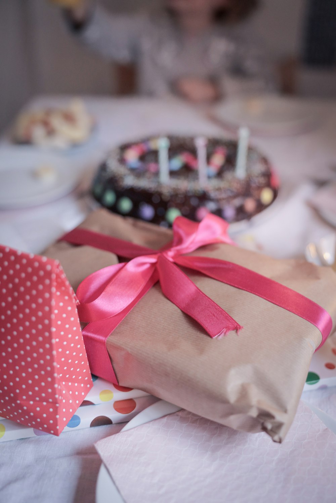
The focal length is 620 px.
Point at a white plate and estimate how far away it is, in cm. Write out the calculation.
Location: (267, 114)
Endpoints: (210, 111), (319, 117)
Apparent size = sqrt((319 - 210)**2 + (117 - 111)**2) = 109 px
Physical size ~ 19.6 cm
Depth = focal length * physical size / apparent size = 620 * 19.6 / 109 = 111.5 cm
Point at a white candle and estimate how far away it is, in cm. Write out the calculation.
Location: (242, 153)
Endpoints: (240, 179), (244, 127)
Apparent size = sqrt((244 - 240)**2 + (179 - 127)**2) = 52 px
Physical size ~ 7.0 cm
Depth = focal length * physical size / apparent size = 620 * 7.0 / 52 = 83.5 cm
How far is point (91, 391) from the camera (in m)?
0.606
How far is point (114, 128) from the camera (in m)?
1.132
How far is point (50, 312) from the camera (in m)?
0.543
